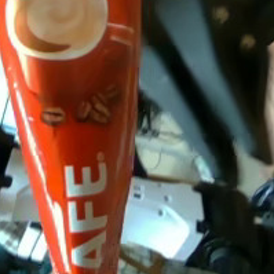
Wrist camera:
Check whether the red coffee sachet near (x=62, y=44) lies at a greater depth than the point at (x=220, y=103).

no

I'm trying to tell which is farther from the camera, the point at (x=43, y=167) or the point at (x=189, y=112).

The point at (x=189, y=112) is deeper.

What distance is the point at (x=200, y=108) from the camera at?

Roughly 19.0 cm from the viewpoint.

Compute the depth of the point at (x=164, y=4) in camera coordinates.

Around 18.9 cm.

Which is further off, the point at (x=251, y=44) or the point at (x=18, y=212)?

I'd go with the point at (x=18, y=212).

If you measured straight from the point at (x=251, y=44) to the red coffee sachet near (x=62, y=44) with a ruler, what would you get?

Roughly 15.7 cm in a straight line.

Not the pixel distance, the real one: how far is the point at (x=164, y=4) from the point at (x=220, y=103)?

4.7 cm

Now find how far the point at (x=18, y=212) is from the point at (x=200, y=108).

Close to 26.8 cm.

